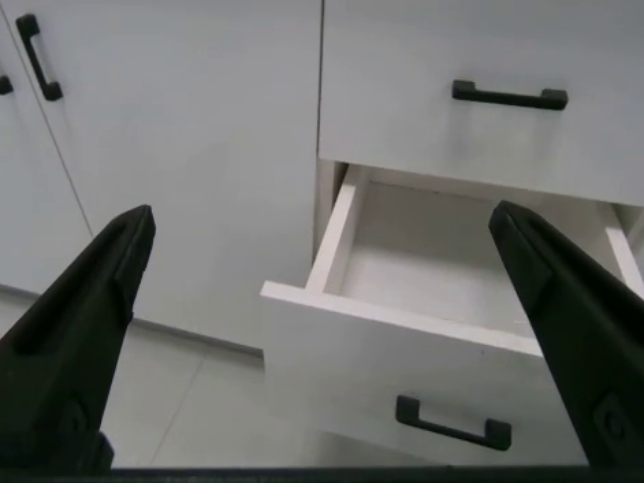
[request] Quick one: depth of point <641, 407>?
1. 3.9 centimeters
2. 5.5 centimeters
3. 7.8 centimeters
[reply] 3.
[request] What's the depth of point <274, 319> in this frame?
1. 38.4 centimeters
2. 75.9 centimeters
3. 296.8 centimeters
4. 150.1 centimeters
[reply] 1.
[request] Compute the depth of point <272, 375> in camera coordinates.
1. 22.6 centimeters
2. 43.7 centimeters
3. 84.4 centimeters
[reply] 2.
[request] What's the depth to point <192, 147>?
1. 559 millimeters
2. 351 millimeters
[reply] 1.
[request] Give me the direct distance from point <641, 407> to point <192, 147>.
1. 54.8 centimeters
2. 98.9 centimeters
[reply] 1.
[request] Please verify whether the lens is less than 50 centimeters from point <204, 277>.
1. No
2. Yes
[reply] 1.
